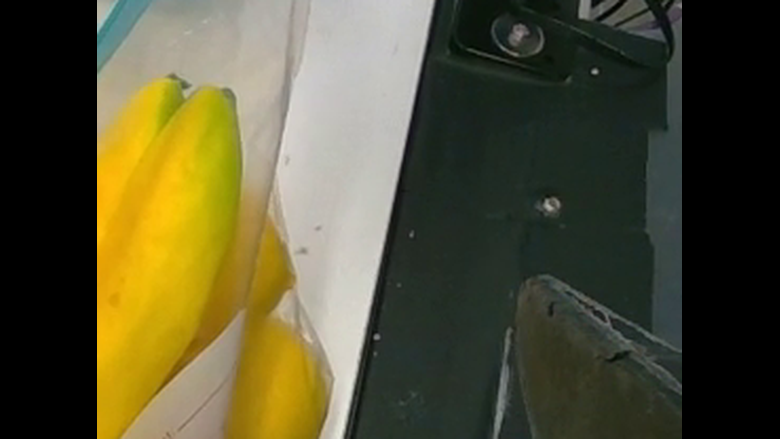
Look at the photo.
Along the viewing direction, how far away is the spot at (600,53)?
53.5 centimeters
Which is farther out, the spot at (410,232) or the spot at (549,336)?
The spot at (410,232)
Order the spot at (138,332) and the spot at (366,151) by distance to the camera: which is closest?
The spot at (138,332)
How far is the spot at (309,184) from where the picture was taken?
45.5 centimeters
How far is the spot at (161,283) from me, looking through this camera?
24.2 centimeters
